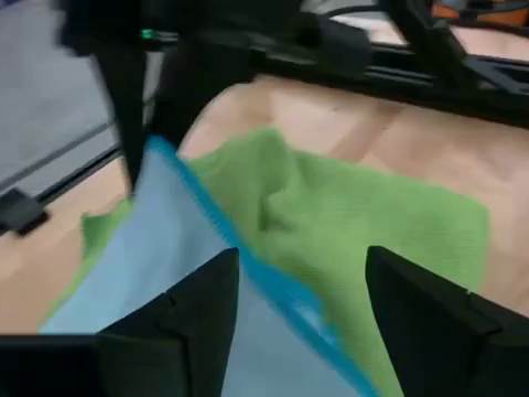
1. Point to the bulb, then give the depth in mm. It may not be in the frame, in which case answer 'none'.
none
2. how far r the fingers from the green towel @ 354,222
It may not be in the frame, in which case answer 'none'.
97 millimetres
